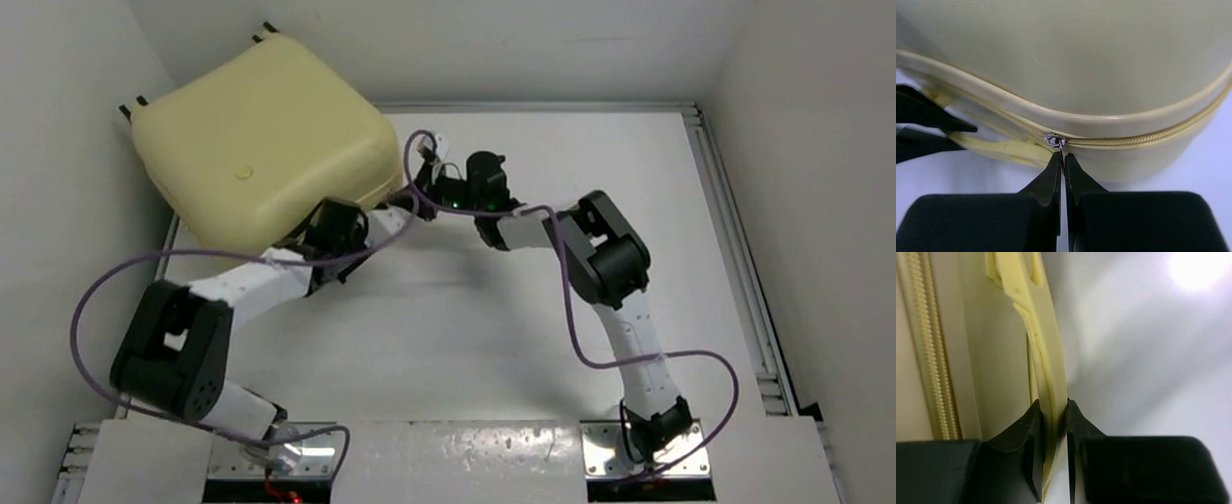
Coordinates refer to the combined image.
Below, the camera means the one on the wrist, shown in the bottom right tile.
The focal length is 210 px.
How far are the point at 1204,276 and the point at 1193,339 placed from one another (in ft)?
0.133

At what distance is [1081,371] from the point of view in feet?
0.613

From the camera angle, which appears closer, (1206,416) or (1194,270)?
(1194,270)

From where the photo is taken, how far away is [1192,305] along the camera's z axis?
0.137 m

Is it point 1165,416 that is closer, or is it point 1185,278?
point 1185,278

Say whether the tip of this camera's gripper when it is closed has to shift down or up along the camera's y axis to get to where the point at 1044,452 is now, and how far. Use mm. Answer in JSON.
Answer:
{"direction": "down", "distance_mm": 24}

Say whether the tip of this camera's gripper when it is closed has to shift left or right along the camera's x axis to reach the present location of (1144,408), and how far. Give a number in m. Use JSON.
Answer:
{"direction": "right", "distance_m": 0.073}

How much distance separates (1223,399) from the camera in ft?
0.478

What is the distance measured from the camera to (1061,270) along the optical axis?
167mm

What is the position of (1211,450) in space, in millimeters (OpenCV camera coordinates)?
(114, 56, 159)

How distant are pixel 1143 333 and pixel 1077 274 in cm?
7.0

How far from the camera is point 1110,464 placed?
0.103 ft

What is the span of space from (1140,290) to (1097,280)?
0.034 m

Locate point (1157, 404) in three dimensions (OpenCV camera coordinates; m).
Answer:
(0.075, 0.021, 0.167)

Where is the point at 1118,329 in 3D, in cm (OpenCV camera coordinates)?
(4.1, -3.9, 16.2)

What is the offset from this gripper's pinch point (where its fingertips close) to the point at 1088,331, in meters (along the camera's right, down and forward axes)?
(0.026, -0.058, 0.024)

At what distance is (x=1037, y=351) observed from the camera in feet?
0.356

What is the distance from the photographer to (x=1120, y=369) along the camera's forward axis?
0.171 m

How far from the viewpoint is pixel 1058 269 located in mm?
167

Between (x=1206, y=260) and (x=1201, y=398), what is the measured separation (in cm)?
9.2

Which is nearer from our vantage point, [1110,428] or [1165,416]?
[1165,416]

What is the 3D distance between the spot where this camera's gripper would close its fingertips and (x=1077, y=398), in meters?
0.051

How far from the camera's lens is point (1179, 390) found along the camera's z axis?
0.513ft

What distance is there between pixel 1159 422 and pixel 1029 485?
134 mm

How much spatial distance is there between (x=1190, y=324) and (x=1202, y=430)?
0.269 ft

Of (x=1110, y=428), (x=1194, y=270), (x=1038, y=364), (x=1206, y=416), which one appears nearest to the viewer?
(x=1038, y=364)

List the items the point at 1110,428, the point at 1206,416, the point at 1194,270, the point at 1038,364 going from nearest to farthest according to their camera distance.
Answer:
the point at 1038,364 → the point at 1194,270 → the point at 1206,416 → the point at 1110,428
